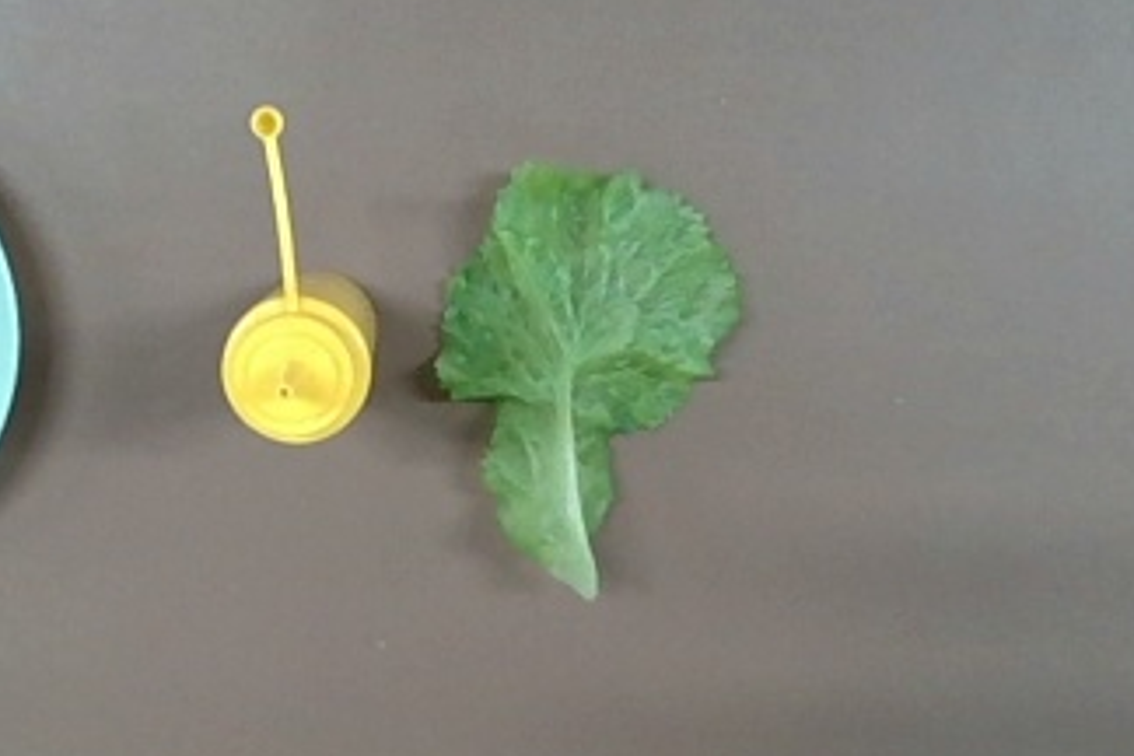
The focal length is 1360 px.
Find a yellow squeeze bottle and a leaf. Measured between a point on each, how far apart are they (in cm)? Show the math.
Yellow squeeze bottle: pixel (302, 348), depth ≈ 42.4 cm
Leaf: pixel (600, 295), depth ≈ 54.9 cm
Gap across the image ≈ 11.7 cm
Depth gap = 54.9 − 42.4 = 12.5 cm
Total distance = √(gap across the image² + depth gap²) = √(11.7² + 12.5²) = 17.1 cm
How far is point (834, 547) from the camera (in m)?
0.583
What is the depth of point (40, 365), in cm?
58.2
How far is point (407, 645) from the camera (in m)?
0.600
